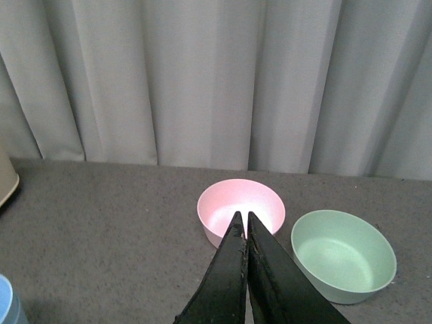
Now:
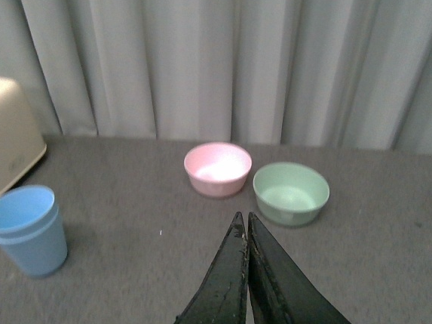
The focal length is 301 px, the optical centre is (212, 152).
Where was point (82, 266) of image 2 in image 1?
out of view
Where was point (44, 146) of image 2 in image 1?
[16, 179]
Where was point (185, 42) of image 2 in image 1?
[197, 50]
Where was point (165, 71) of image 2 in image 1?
[170, 85]
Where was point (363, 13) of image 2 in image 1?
[426, 14]
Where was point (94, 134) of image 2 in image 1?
[81, 160]
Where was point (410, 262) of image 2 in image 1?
out of view
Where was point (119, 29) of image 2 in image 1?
[111, 32]
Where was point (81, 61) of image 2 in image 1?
[62, 71]
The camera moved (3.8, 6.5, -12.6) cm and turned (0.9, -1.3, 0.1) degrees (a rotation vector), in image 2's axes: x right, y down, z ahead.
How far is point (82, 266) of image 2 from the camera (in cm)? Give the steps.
Same point in image 1: out of view, so can't triangulate
Depth by eye ≈ 40.5 cm
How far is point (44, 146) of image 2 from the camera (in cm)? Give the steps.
Same point in image 1: (16, 179)
Lens distortion: small
With the camera's turn undone = (16, 179) rotated by (-0.9, 1.3, -0.1) degrees = (25, 184)
Shift in y = 184 - 146 = 38 px
Pixels from centre = 184 - 152 = 32 px
Depth = (focal length * move down - pixels from centre * move ahead) / shift = (301 * 6.5 - 32 * (-12.6)) / 38 = (1956.5 - (-403.2)) / 38 = 2359.7 / 38 = 62.1 cm
